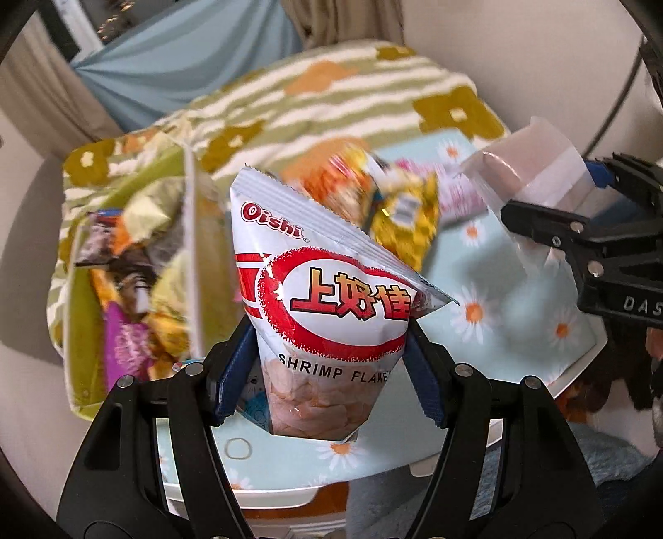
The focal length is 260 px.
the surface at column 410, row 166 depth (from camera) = 27.8 cm
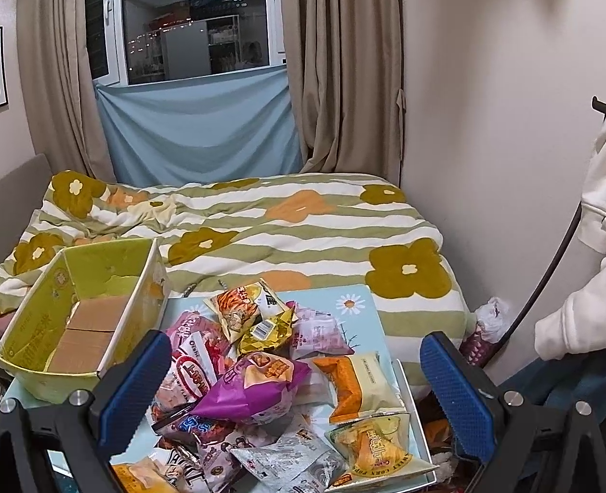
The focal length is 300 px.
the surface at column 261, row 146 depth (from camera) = 165.5 cm
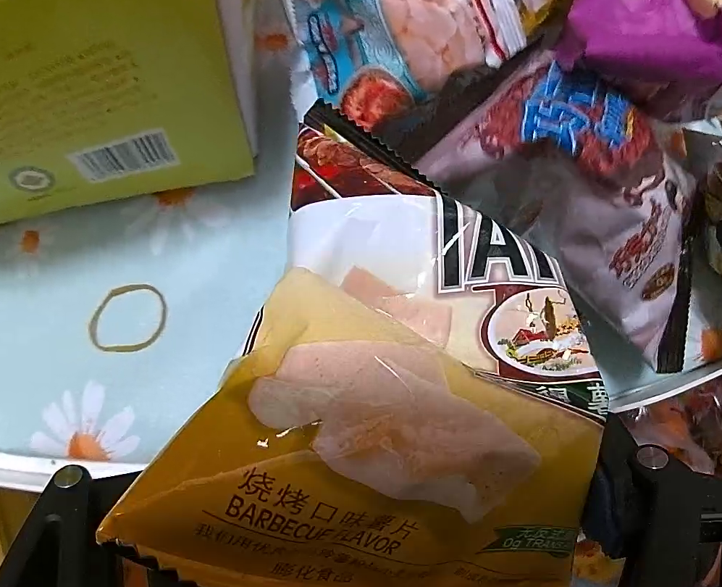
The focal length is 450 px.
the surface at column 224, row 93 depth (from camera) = 13.9 cm
